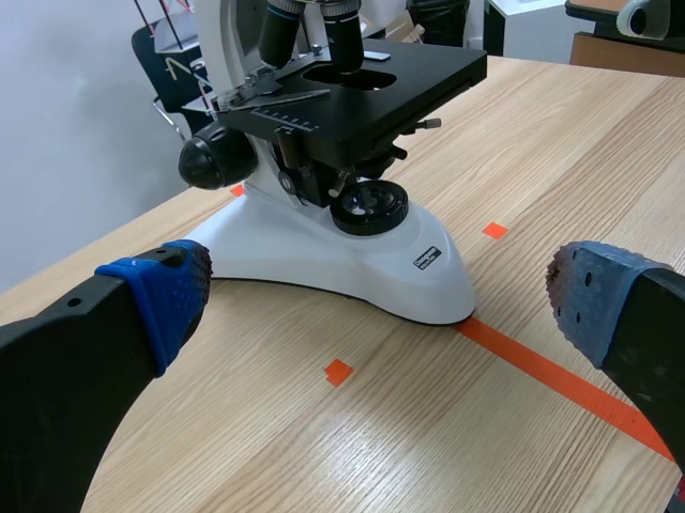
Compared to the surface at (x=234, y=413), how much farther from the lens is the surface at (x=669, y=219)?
2.8 inches
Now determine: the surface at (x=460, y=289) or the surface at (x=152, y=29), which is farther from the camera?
The surface at (x=152, y=29)
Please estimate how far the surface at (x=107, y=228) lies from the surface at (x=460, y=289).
52.7 inches
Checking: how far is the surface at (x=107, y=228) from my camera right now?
53.1 inches
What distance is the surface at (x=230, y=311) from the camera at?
15.8 inches
